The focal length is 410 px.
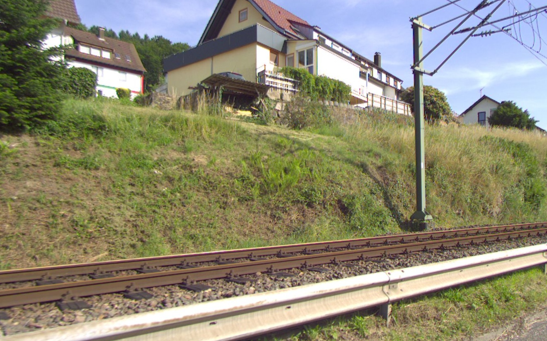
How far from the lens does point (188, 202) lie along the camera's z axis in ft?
39.4

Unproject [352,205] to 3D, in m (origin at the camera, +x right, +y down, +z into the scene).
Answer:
(2.63, 1.12, 13.50)

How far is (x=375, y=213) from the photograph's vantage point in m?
13.7

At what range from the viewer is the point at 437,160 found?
17.3 metres

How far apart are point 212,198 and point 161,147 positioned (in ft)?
9.64

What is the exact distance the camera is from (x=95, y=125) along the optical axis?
43.0ft

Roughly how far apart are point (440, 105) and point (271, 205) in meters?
24.1

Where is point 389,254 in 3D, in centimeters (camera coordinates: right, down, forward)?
(207, 144, 718)

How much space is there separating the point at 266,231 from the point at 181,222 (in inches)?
93.7

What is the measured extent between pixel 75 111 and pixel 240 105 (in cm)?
883

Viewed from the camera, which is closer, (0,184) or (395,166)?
(0,184)

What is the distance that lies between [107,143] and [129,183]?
194cm

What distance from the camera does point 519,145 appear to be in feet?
76.6

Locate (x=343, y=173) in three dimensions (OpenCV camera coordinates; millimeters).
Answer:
(2546, 104, 14816)

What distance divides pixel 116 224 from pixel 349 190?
736 cm

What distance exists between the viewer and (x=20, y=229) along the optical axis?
9.20 m

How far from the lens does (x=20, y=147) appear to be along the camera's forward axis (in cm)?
1175

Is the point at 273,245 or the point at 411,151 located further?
the point at 411,151

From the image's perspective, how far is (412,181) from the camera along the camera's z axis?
16313 millimetres

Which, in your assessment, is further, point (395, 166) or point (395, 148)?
point (395, 148)

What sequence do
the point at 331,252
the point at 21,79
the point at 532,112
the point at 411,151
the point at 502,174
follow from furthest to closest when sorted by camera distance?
the point at 532,112
the point at 502,174
the point at 411,151
the point at 21,79
the point at 331,252

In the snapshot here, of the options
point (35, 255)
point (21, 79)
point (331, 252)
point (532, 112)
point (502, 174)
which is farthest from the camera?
point (532, 112)

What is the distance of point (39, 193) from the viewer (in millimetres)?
10249
